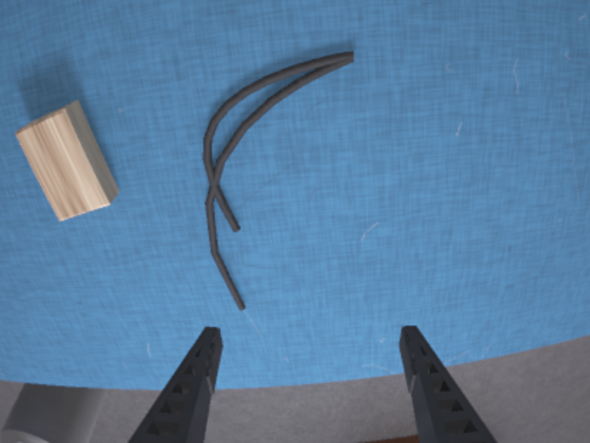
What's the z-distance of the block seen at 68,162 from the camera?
approx. 196 millimetres
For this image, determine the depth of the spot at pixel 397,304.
approx. 263 millimetres
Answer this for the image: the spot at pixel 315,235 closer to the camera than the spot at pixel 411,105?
nope
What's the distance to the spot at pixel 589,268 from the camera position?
approx. 255 millimetres
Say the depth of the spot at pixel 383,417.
approx. 1592 millimetres
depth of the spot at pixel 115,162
approx. 215 millimetres
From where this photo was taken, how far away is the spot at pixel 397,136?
approx. 210 millimetres
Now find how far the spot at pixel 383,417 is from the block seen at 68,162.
approx. 1673 millimetres
